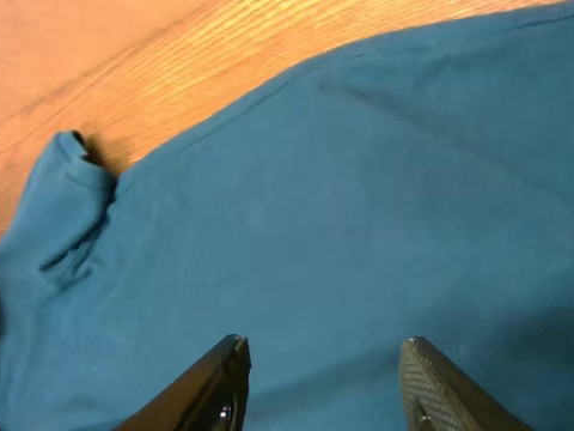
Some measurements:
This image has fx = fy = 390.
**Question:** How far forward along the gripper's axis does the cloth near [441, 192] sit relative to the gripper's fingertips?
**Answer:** That'd be 11.9 centimeters.

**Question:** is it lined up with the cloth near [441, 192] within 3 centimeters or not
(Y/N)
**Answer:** N

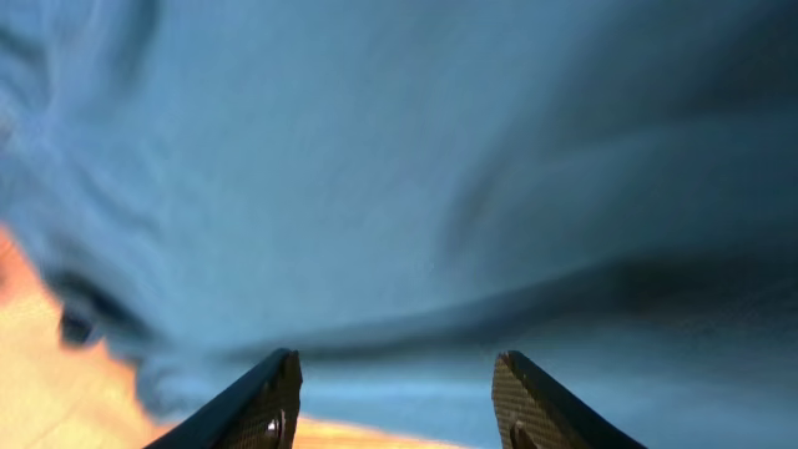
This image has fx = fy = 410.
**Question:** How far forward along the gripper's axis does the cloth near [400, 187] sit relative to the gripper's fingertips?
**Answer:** That'd be 7.5 centimeters.

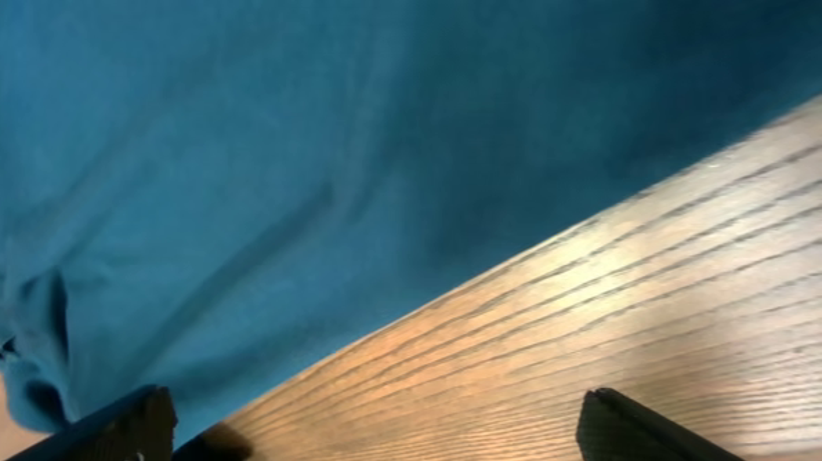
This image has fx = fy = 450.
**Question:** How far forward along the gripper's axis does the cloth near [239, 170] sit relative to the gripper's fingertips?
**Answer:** That'd be 13.1 centimeters.

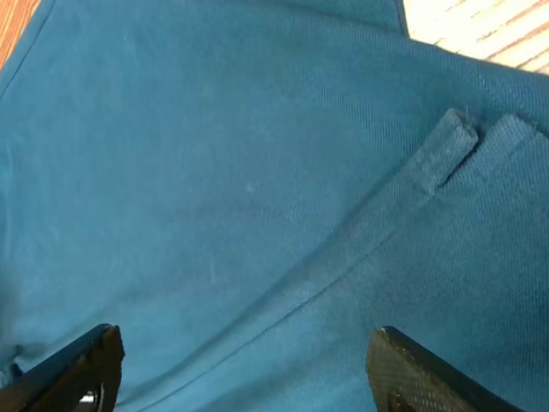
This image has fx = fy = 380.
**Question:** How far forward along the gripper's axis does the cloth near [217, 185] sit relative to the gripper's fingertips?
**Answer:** That'd be 14.3 centimeters.

